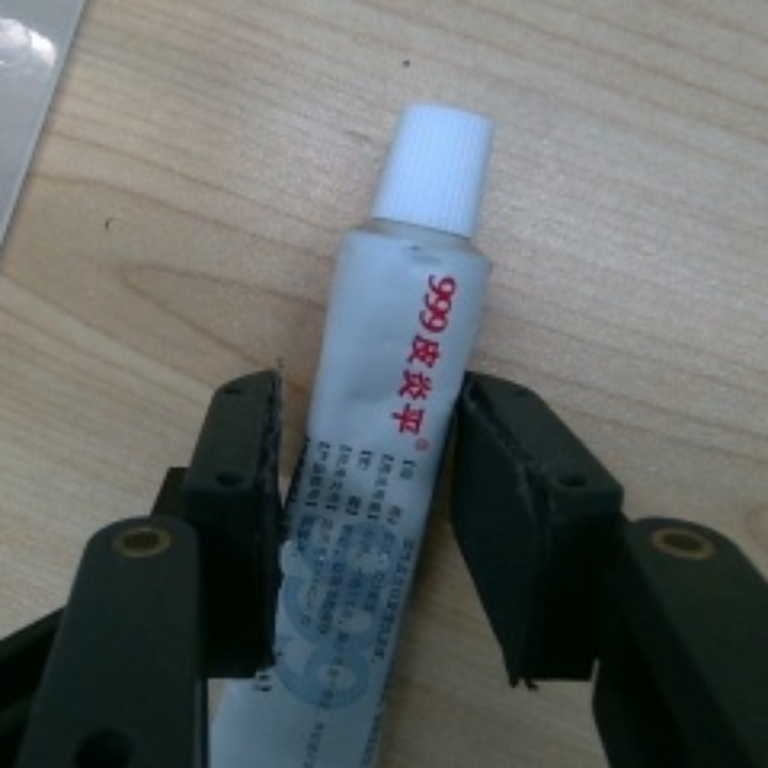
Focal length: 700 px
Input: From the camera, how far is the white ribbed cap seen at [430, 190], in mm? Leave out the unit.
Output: 93
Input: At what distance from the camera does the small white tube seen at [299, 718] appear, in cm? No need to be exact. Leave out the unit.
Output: 9
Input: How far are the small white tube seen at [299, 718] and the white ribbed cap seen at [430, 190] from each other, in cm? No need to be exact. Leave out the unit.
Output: 7
